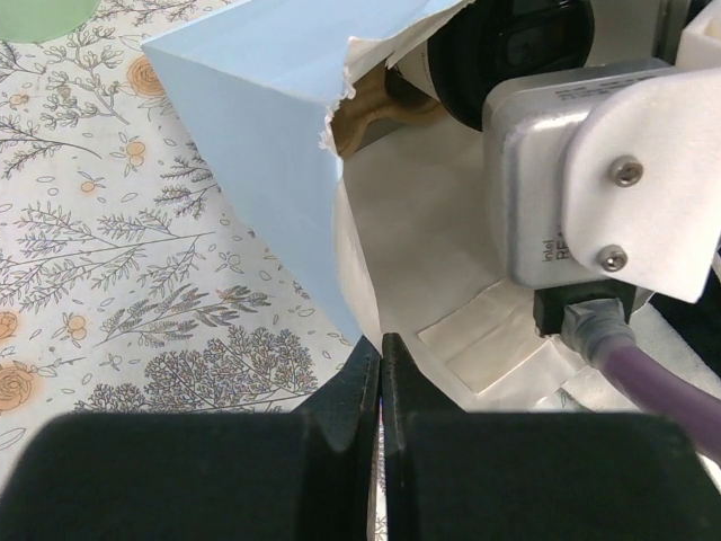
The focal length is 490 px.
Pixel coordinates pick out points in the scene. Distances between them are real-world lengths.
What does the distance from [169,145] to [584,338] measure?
34.2cm

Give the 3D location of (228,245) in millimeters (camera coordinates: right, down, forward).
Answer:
(-92, -18, 346)

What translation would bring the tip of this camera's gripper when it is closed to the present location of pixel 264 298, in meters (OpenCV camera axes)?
(-0.073, -0.001, 0.188)

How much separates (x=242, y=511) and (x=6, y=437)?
13.73 inches

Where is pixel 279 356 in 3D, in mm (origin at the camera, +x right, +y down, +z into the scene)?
(-53, 57, 325)

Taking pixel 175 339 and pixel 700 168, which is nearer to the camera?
pixel 700 168

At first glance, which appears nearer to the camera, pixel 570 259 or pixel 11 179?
pixel 570 259

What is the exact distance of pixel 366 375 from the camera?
4.13 inches

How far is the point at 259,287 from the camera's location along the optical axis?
33.9 cm

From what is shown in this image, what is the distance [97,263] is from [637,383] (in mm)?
339

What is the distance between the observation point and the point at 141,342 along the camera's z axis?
1.056 feet

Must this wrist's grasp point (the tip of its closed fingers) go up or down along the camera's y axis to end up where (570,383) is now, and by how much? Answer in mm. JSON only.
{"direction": "down", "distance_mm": 55}

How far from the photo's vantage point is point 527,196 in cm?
9.4

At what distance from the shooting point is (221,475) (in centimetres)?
3.2

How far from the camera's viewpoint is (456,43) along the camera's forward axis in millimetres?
218

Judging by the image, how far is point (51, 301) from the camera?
1.070ft

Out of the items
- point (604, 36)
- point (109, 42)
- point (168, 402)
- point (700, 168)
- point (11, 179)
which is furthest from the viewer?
point (109, 42)

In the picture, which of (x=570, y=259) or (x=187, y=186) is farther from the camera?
(x=187, y=186)

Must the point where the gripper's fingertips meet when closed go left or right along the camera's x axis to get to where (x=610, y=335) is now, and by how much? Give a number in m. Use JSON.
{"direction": "right", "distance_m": 0.046}

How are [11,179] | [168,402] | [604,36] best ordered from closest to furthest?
1. [604,36]
2. [168,402]
3. [11,179]

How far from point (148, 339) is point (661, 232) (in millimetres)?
308

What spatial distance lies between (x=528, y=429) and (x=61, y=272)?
36.6 centimetres

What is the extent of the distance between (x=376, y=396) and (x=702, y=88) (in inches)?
3.22

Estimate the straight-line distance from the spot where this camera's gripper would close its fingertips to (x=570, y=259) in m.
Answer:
0.07

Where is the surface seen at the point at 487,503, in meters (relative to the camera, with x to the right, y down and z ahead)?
(0.008, 0.015, 0.030)

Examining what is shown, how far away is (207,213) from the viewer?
0.35 meters

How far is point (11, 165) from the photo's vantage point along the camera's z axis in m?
0.35
